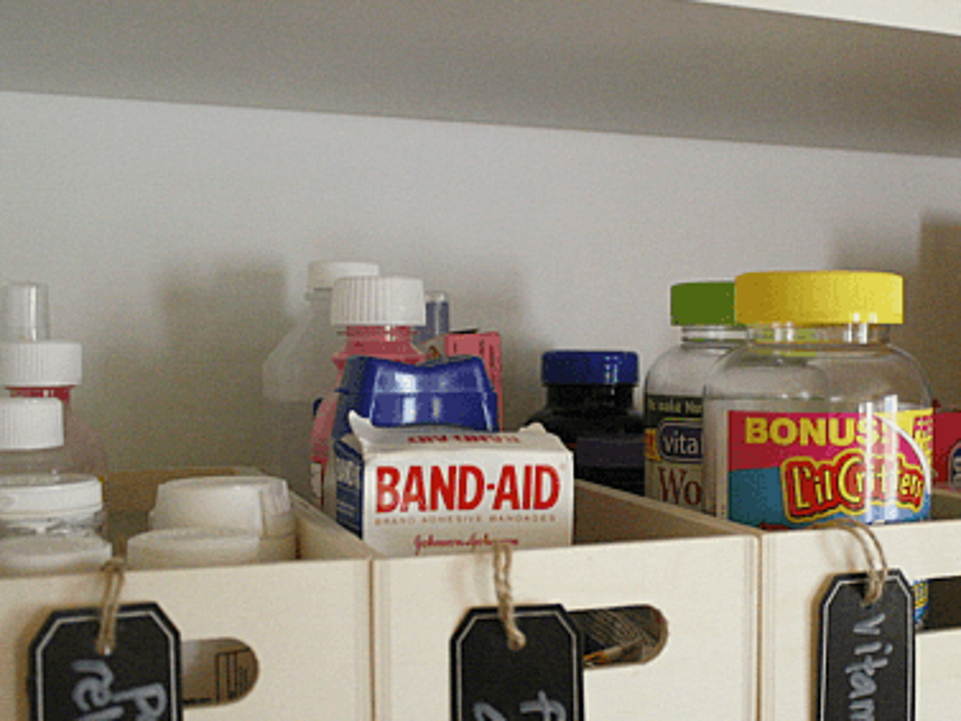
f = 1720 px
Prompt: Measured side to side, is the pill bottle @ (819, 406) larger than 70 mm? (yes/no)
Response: Yes.

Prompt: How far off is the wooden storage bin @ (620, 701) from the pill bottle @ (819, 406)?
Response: 178 mm.

